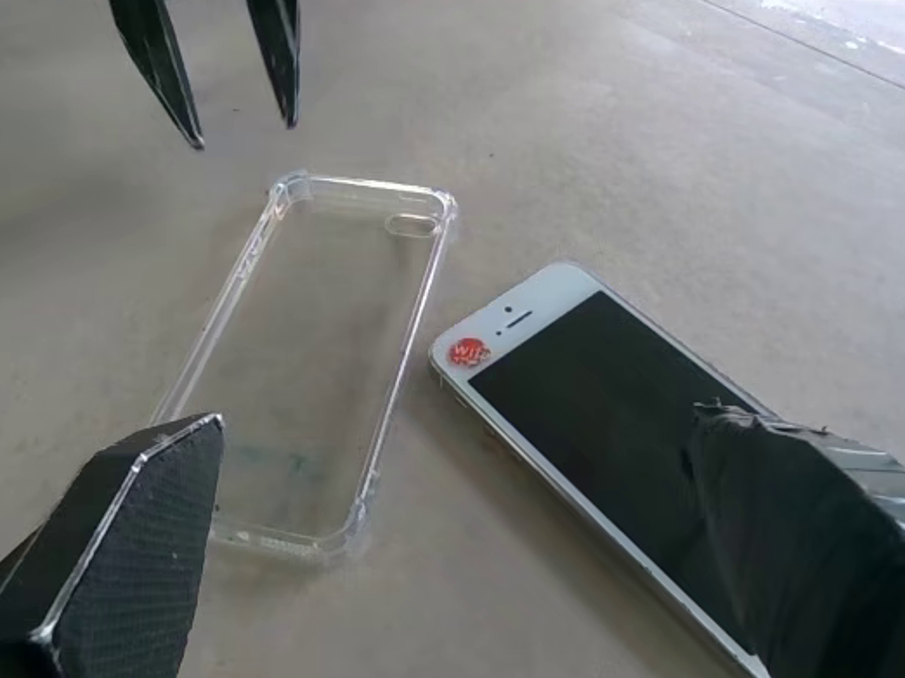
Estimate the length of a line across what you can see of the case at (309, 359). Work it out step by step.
Actual size: about 6.1 cm
Edge pixels: (204, 328), (399, 387)
Size in pixels = sqrt((399 - 204)^2 + (387 - 328)^2) = 204 px
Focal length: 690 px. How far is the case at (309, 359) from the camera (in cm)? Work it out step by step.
Depth = focal length * actual size / size in pixels = 690 * 6.1 / 204 = 20.6 cm
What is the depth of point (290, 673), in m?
0.14
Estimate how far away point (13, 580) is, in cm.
6.1
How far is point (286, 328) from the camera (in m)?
0.20
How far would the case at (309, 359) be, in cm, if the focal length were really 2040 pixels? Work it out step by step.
Depth = focal length * actual size / size in pixels = 2040 * 6.1 / 204 = 61.0 cm
